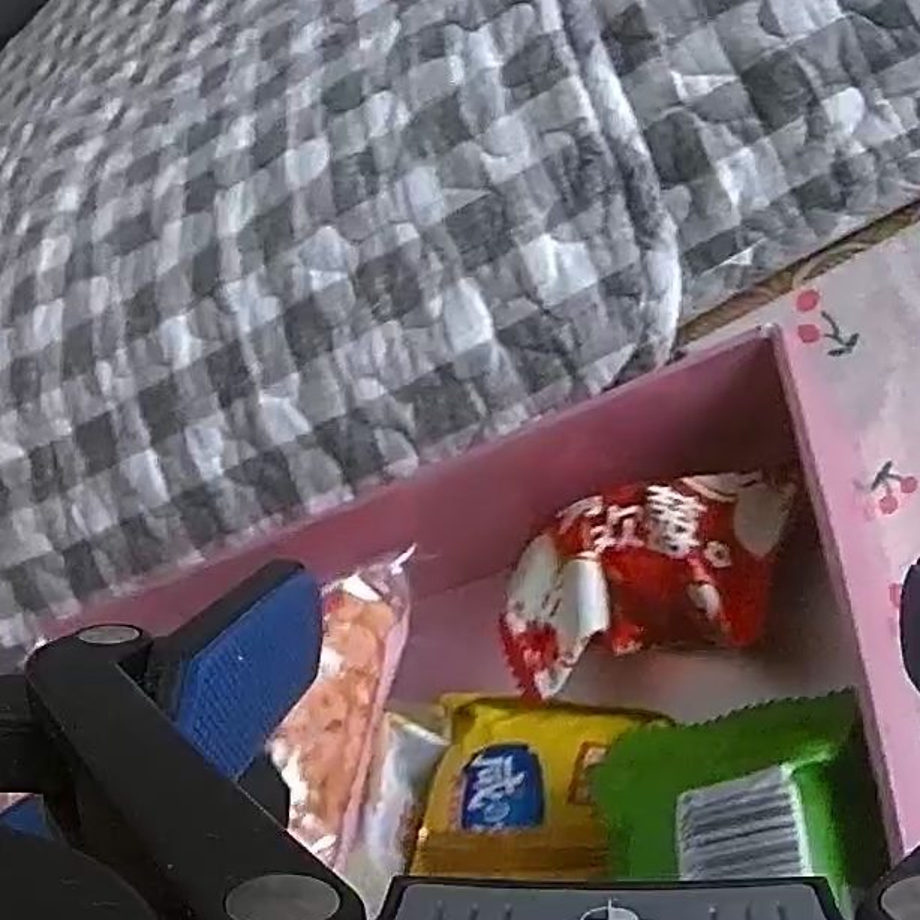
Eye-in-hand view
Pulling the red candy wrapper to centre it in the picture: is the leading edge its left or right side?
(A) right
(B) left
B
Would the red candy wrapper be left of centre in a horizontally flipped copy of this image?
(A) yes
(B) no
A
